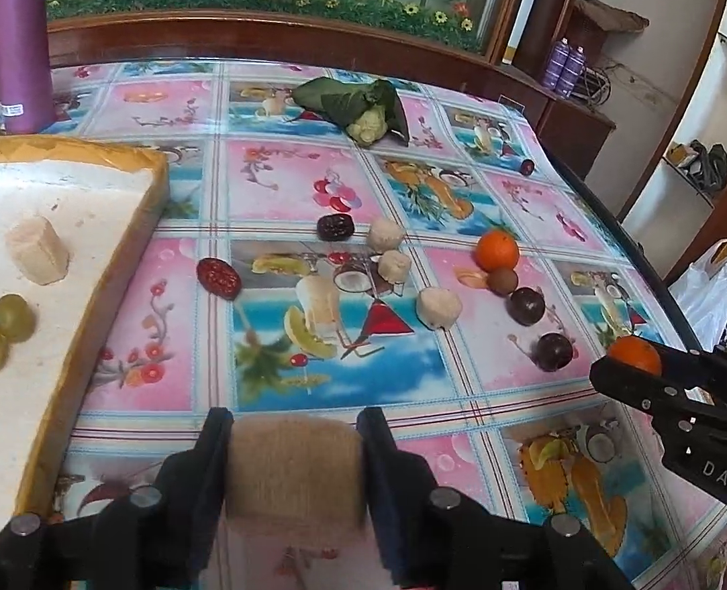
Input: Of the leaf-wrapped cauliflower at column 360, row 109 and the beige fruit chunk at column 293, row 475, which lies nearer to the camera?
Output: The beige fruit chunk.
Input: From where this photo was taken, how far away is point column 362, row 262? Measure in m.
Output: 0.284 metres.
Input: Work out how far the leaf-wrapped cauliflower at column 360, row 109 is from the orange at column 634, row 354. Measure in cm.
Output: 34.1 centimetres.
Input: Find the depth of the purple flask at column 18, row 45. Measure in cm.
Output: 23.7 centimetres.
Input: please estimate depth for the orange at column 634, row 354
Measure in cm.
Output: 18.1 centimetres.
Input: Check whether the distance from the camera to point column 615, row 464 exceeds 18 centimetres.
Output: Yes.
